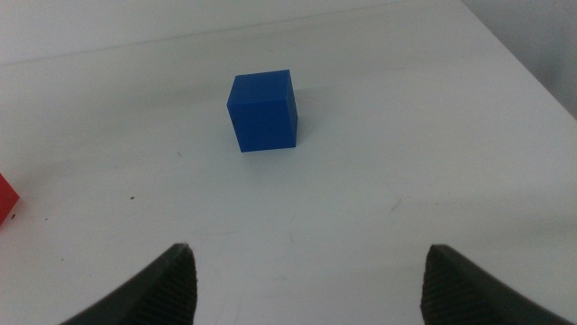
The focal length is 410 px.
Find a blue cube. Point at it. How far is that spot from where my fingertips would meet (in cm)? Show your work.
Where the fingertips would meet: pixel (307, 274), depth ≈ 11.9 cm
Blue cube: pixel (262, 111), depth ≈ 33.7 cm
Ahead = object depth − fingertip depth = 33.7 − 11.9 = 21.8 cm
Right of the fingertips ≈ -2.4 cm
Down from the fingertips ≈ -7.6 cm
Distance = √(ahead² + right² + down²) = √(21.8² + (-2.4)² + (-7.6)²) = 23.2 cm
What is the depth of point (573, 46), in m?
0.544
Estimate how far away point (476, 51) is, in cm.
43.9
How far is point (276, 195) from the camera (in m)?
0.317
